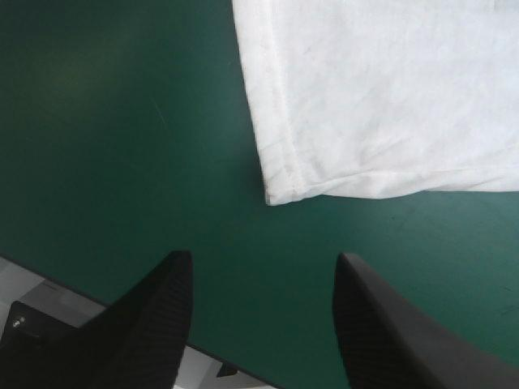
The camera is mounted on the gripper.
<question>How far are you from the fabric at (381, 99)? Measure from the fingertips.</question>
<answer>112mm in a straight line.</answer>
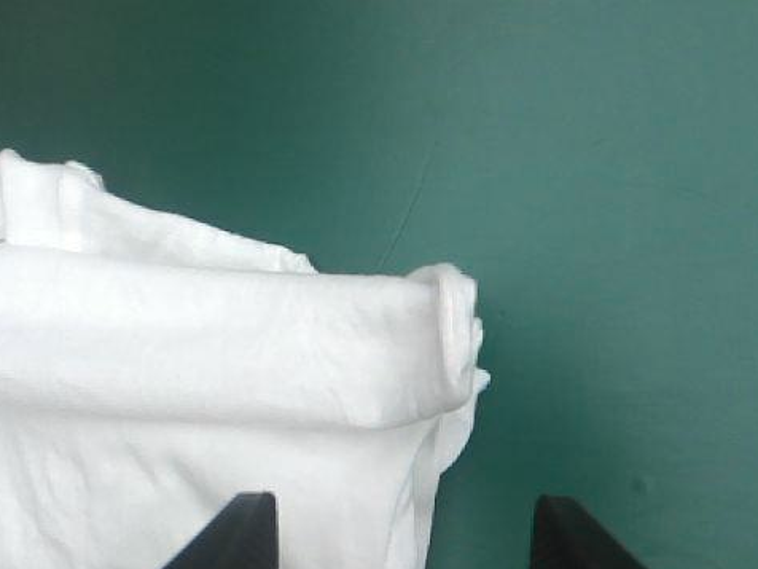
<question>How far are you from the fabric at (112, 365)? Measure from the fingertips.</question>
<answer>151mm in a straight line.</answer>
